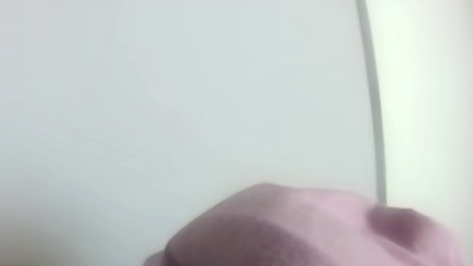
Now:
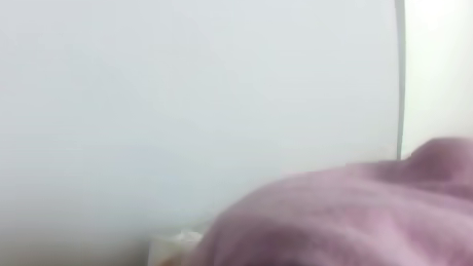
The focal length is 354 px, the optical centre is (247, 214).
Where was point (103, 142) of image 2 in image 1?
out of view
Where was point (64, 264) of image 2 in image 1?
out of view
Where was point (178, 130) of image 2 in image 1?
out of view
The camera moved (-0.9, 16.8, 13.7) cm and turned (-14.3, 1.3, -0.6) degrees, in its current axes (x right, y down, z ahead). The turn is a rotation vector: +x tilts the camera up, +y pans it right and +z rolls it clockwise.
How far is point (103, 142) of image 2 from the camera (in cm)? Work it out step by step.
In image 1: out of view, so can't triangulate
Depth by eye ≈ 39.3 cm
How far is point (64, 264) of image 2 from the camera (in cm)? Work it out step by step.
In image 1: out of view, so can't triangulate
Depth by eye ≈ 45.3 cm
